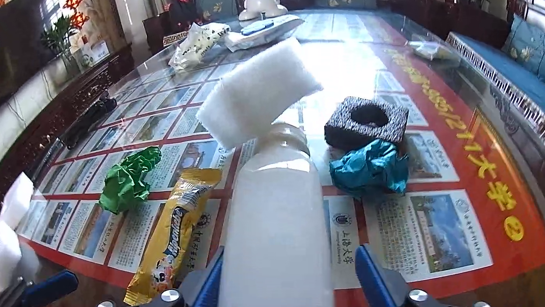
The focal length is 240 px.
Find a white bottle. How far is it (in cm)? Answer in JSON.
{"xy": [277, 289], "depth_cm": 8.6}
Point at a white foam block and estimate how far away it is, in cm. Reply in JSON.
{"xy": [238, 111], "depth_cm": 16.0}
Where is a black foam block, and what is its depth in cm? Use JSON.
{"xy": [346, 127], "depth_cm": 19.0}
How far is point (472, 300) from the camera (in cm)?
11.1
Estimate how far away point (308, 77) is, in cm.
17.8
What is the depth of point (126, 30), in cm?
152.7
